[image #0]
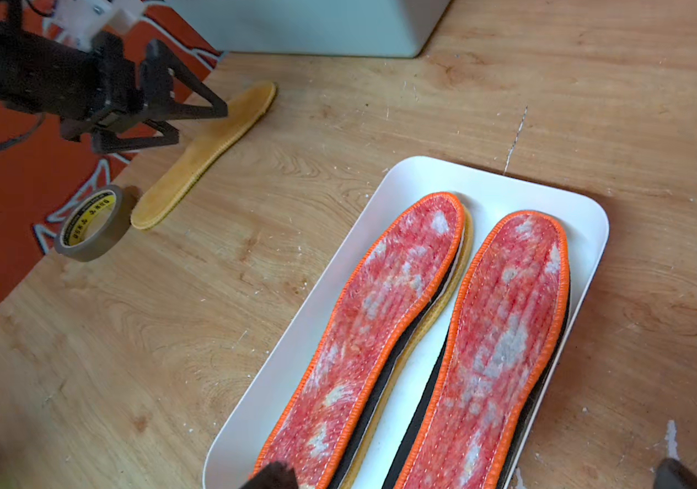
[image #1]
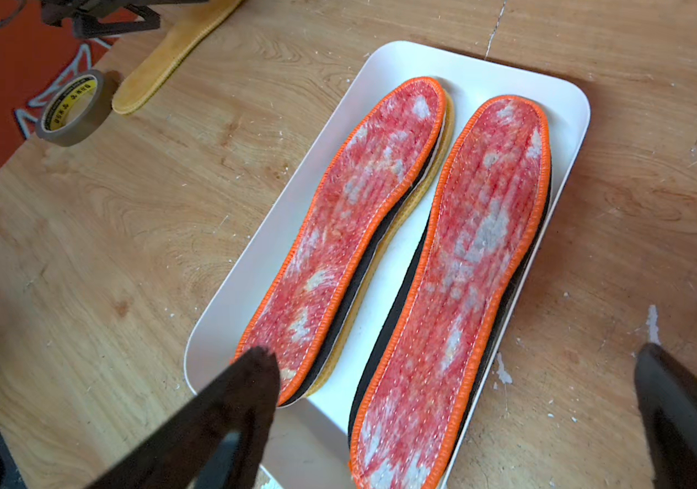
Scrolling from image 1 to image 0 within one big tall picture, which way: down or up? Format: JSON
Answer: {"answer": "up"}
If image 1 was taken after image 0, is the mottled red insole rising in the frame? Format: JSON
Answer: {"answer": "yes"}
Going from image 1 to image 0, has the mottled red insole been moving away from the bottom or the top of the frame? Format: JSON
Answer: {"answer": "the top"}
